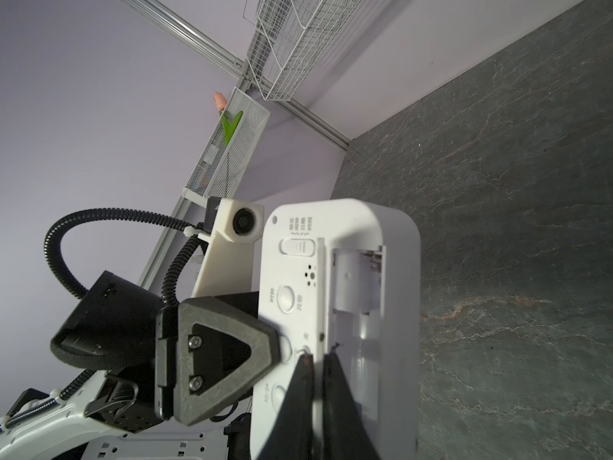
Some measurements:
> Would you say the battery cover at 322,287 lies more than 20 centimeters from where the camera is?
no
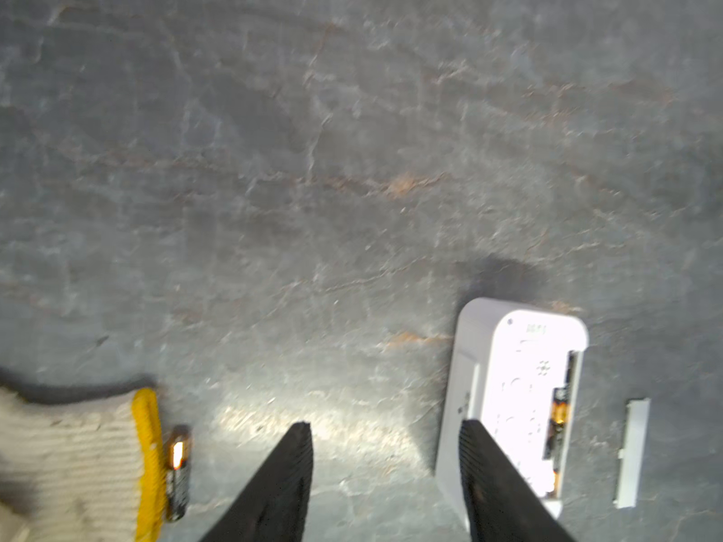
> Would you say the alarm at 519,399 lies more than 43 centimeters from where the camera is?
no
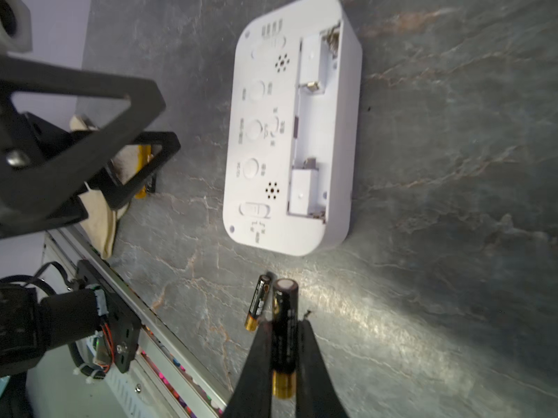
> Would you say the battery at 285,300 lies more than 20 centimeters from where the camera is?
no
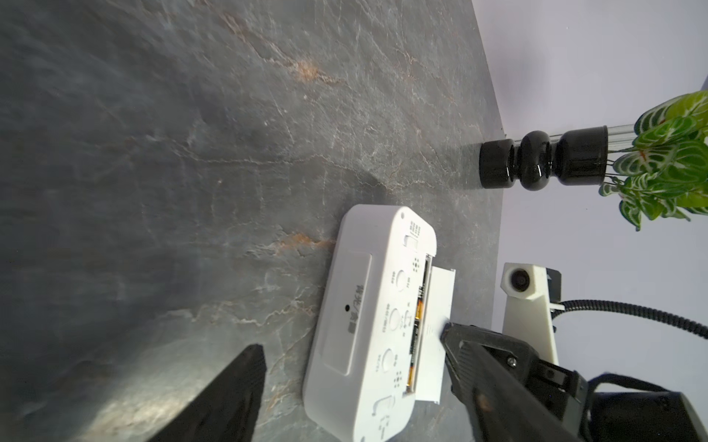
> Would you say point 277,396 lies more than 20 centimeters from where the camera is?
no
